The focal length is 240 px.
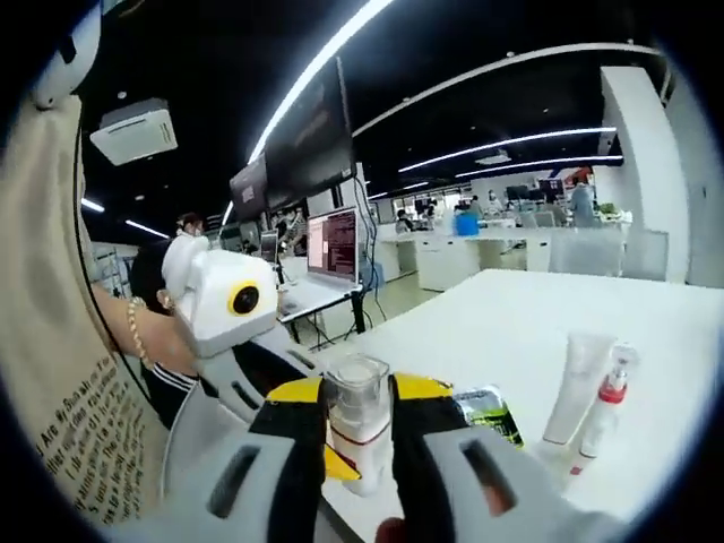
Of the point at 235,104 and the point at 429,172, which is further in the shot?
the point at 429,172

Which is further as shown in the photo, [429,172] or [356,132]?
[429,172]

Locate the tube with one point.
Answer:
(574, 388)

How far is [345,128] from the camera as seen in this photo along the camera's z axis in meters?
0.47

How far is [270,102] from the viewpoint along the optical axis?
205.9cm

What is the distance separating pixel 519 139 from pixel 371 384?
5131mm

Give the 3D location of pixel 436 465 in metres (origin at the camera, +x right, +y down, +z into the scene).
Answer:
(0.019, 0.049, 0.042)

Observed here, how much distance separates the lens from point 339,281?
0.75 meters

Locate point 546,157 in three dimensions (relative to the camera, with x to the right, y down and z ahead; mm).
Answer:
(4391, -2652, 3809)

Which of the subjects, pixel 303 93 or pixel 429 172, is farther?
pixel 429 172

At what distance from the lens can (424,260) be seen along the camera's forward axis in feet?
10.17

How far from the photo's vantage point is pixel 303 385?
0.10 meters

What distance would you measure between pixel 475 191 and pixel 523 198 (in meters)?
1.25

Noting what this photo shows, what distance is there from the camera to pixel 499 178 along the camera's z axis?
4.65m

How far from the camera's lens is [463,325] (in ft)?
2.04

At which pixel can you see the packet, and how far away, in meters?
(487, 410), 0.299 meters

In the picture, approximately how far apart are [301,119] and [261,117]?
2.42 metres

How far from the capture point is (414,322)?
0.71 meters

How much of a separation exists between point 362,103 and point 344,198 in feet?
7.42
